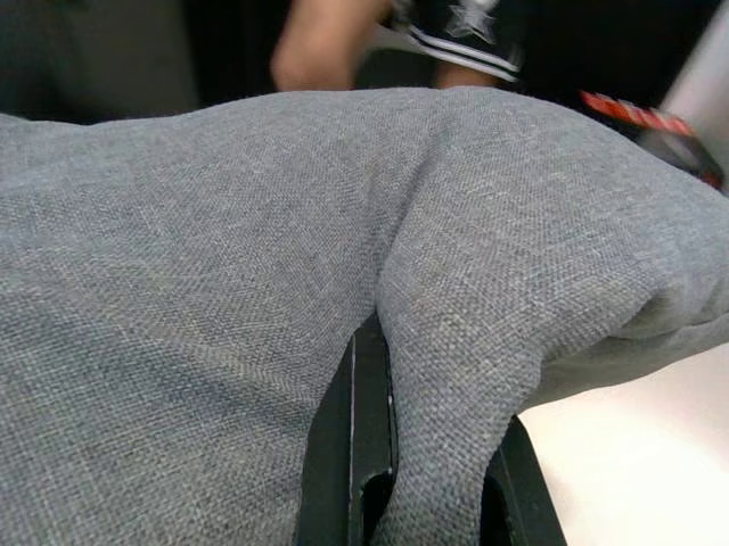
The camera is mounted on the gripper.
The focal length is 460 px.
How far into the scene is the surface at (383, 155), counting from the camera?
129mm
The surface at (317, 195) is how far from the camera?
122mm
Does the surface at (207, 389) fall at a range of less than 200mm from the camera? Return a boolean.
True
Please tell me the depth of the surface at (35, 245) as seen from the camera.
94mm
